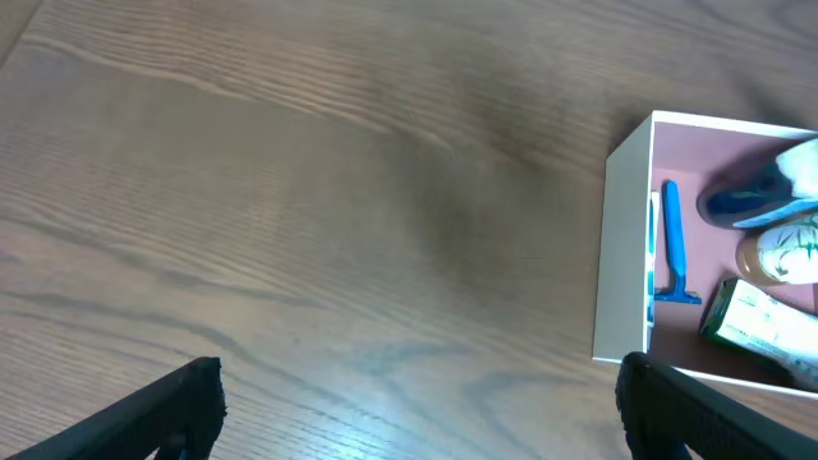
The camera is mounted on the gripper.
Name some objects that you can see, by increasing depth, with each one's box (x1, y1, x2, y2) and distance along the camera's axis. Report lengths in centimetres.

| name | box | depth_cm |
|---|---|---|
| dark blue bottle | [698, 139, 818, 229] | 29.2 |
| brown bottle | [736, 213, 818, 286] | 31.3 |
| green and white box | [700, 279, 818, 391] | 32.7 |
| white box | [593, 111, 818, 399] | 35.0 |
| blue razor | [654, 180, 702, 304] | 36.8 |

